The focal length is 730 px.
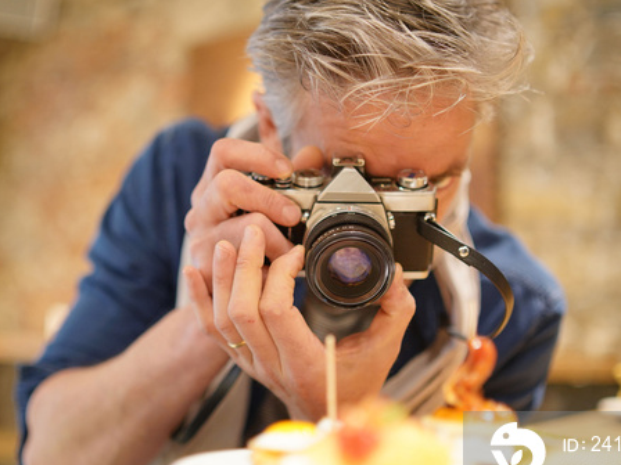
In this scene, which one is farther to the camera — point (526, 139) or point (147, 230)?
point (526, 139)

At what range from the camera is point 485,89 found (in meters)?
0.56

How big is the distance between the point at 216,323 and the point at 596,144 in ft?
5.12

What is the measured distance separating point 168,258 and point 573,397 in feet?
4.00

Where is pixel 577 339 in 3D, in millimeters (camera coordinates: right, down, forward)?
(644, 262, 1832)

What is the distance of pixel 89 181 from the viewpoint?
2.69 m

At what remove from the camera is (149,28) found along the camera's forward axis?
2.67 metres

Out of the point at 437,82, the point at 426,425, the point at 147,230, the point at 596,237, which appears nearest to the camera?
the point at 426,425

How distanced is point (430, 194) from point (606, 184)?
1.44 metres

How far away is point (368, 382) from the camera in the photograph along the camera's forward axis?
550mm

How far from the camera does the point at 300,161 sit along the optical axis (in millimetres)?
560

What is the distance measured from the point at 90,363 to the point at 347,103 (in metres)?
0.36

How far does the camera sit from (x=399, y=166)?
0.57 m

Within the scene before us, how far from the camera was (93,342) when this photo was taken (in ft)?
2.31

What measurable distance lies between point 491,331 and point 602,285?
49.0 inches

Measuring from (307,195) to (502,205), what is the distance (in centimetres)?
150

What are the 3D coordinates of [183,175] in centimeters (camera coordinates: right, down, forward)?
(-14, -6, 78)

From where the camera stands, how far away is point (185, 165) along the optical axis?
2.56ft

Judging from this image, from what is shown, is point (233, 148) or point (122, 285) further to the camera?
point (122, 285)

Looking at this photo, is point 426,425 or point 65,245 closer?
point 426,425

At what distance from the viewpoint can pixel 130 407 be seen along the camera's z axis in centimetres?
62

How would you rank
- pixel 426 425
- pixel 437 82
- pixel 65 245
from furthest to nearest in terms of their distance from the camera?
pixel 65 245, pixel 437 82, pixel 426 425

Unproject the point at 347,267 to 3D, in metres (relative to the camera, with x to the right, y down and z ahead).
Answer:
(0.02, 0.02, 0.48)
